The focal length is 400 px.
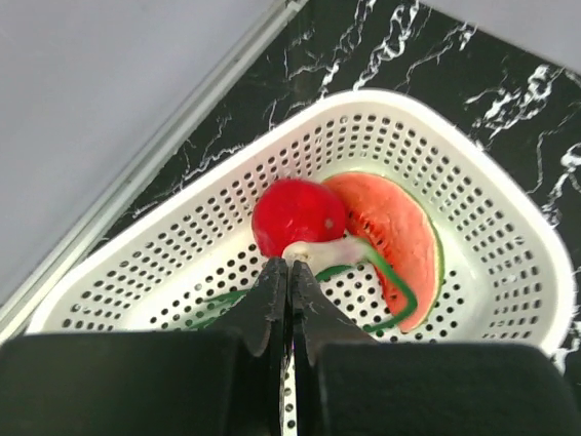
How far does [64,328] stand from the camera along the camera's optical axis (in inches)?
11.44

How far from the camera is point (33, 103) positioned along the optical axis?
12.63 inches

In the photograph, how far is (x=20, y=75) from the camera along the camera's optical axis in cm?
30.1

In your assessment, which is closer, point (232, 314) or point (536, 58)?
point (232, 314)

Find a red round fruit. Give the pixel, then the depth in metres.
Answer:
(298, 214), 0.297 metres

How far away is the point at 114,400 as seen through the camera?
0.031 m

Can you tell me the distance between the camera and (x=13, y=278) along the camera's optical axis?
15.60 inches

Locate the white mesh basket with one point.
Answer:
(501,206)

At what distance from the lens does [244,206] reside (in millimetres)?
352

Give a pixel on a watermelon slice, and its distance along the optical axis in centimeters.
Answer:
(388, 228), 33.4 centimeters

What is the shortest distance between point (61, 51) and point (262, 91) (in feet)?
0.628

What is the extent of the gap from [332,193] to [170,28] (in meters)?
0.238

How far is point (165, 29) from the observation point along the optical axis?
38.9cm

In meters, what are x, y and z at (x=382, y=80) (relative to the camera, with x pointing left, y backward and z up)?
(-0.099, -0.428, 0.148)

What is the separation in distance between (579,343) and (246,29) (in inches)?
18.31

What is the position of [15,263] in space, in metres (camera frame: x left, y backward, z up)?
(0.270, -0.393, -0.044)

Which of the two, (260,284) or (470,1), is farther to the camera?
(470,1)

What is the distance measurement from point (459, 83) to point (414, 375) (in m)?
0.446

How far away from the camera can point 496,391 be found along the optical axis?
0.102 ft

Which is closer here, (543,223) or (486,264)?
(543,223)
